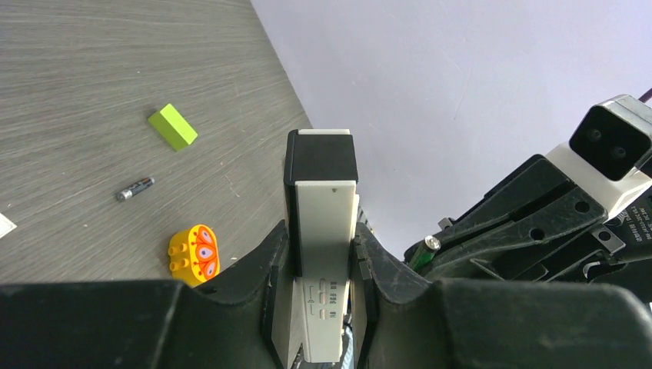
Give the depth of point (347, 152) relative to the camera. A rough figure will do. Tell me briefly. Point (347, 152) has a depth from the camera of 11 centimetres.
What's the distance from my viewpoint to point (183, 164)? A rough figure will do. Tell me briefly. The distance from the camera to point (183, 164) is 42 centimetres.
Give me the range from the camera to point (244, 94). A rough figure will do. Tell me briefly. The depth of point (244, 94) is 60 centimetres.
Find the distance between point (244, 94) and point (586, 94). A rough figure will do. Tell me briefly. The distance of point (244, 94) from point (586, 94) is about 68 centimetres.
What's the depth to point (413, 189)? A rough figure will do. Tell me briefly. The camera is separated from point (413, 189) by 83 centimetres.
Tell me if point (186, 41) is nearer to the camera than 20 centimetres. No.
